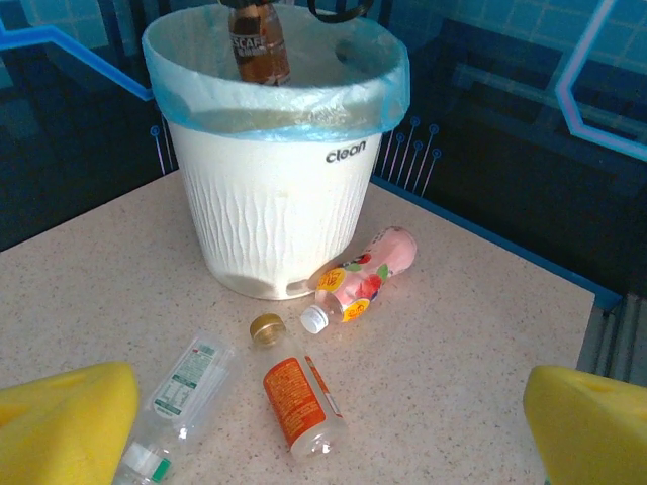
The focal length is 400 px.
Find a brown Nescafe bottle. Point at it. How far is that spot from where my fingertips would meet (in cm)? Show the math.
Where the fingertips would meet: at (328, 386), depth ≈ 9.3 cm
Brown Nescafe bottle: at (257, 45), depth ≈ 37.2 cm
Ahead = object depth − fingertip depth = 37.2 − 9.3 = 27.9 cm
Right of the fingertips ≈ -6.4 cm
Down from the fingertips ≈ -22.1 cm
Straight-line distance = √(ahead² + right² + down²) = √(27.9² + (-6.4)² + (-22.1)²) = 36.2 cm
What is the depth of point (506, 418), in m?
0.444
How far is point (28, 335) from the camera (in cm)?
45.5
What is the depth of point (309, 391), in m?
0.381
